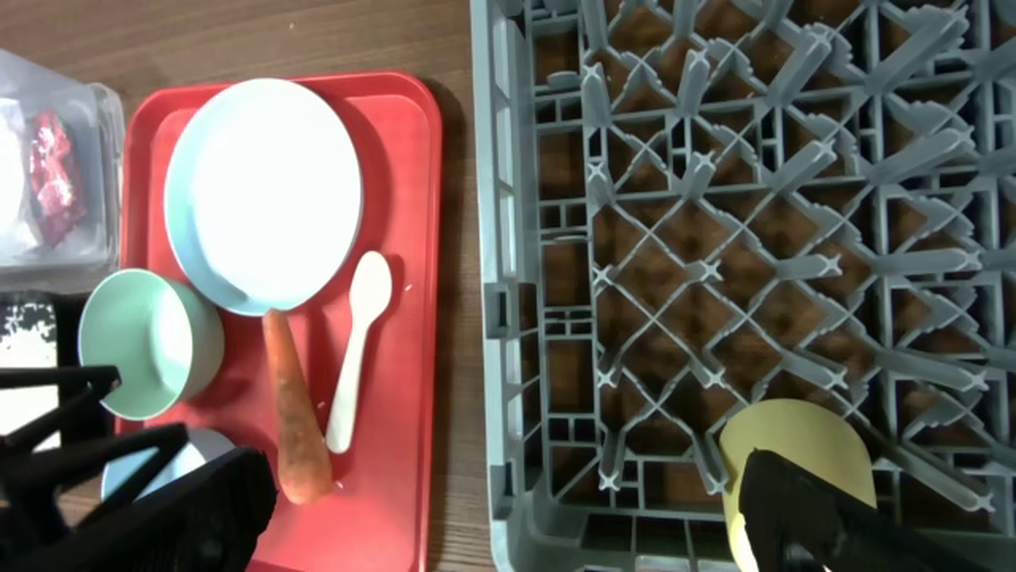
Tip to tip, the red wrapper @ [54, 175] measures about 10.8 cm.
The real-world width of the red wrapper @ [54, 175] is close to 4.5 cm.
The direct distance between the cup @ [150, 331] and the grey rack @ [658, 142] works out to 44.7 cm.
